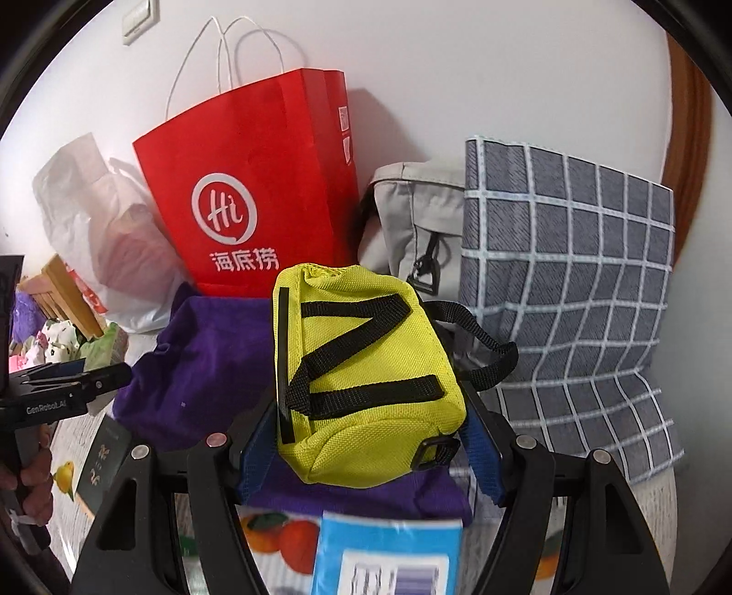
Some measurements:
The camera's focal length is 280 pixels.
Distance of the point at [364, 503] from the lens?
~16.9 centimetres
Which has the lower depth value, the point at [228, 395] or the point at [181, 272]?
the point at [228, 395]
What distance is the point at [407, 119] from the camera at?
~27.4 centimetres
